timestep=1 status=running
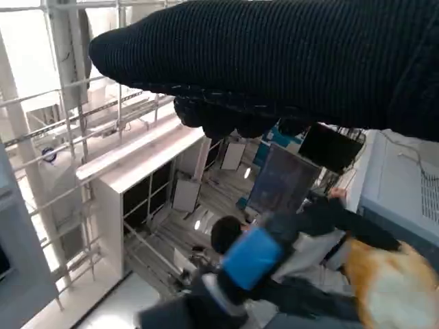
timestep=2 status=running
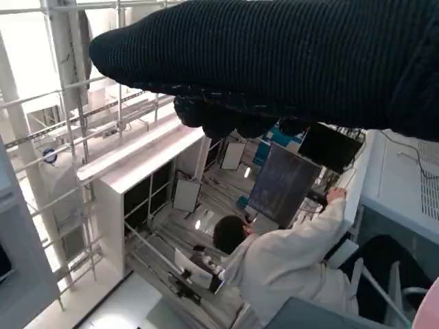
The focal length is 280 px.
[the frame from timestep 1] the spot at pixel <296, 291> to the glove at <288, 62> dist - 18.6 cm
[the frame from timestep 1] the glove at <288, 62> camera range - 6.8 cm
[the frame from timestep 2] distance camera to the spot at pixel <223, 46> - 6.3 cm
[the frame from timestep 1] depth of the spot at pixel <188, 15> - 7.4 cm
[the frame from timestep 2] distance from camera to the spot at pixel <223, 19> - 6.3 cm
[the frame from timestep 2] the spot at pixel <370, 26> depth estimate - 5.2 cm
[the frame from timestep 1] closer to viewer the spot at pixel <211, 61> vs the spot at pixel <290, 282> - the spot at pixel <211, 61>
